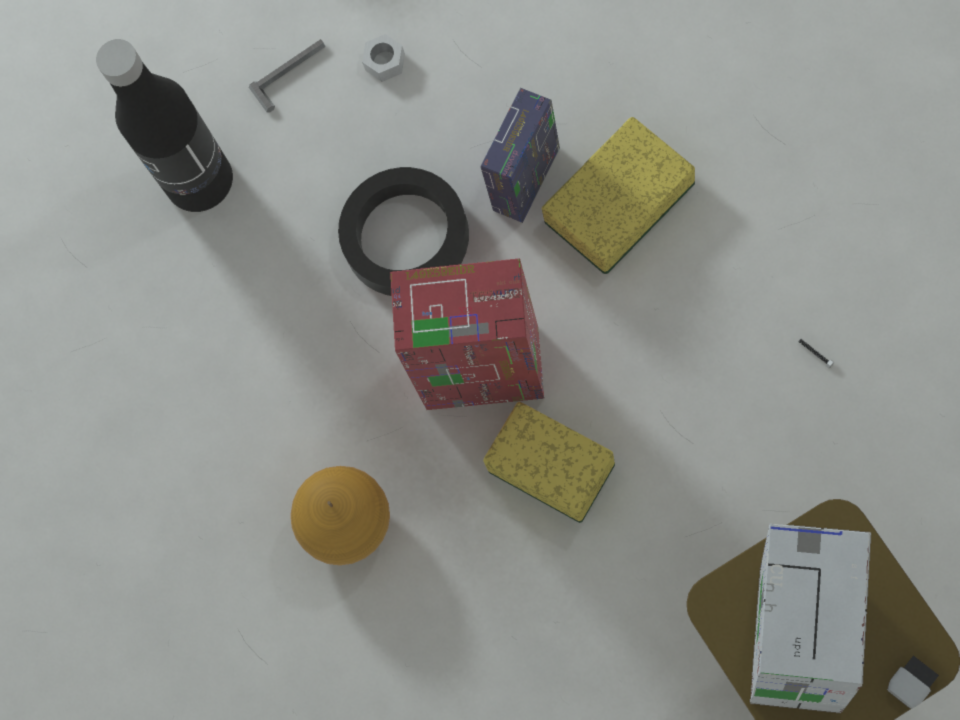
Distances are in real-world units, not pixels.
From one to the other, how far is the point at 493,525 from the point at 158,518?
27.2 centimetres

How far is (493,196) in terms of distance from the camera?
145.4 centimetres

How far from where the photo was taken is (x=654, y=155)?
4.773 ft

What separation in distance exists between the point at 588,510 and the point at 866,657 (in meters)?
0.265

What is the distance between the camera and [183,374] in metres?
1.479

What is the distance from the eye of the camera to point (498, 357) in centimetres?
132.4

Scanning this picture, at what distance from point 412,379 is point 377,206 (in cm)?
20.5

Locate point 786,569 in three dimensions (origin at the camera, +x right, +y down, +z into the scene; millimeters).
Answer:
(187, 128, 1093)

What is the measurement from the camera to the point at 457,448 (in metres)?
1.434

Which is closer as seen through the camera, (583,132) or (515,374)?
(515,374)

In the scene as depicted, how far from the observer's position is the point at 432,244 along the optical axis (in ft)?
4.882

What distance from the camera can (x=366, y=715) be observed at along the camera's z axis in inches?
54.35

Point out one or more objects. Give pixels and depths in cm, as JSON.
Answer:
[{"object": "hex key", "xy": [280, 72], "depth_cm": 154.2}, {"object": "box", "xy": [521, 155], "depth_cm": 139.8}]

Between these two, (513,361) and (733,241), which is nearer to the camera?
(513,361)

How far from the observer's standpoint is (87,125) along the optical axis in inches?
61.29

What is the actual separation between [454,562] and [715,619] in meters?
0.244

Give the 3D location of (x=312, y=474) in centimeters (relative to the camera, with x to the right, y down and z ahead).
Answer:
(-13.0, 8.9, 139.0)

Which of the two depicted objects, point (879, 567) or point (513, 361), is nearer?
point (879, 567)
